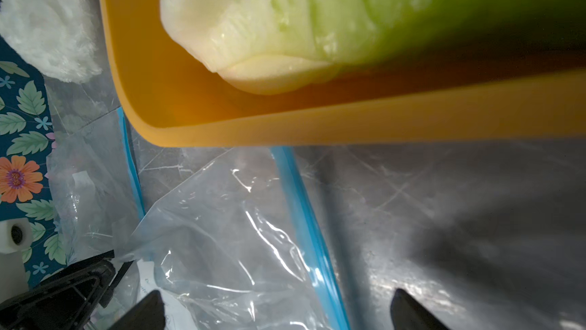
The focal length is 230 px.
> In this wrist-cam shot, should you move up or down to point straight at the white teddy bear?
up
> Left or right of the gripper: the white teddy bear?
left
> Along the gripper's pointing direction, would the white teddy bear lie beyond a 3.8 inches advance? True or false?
true
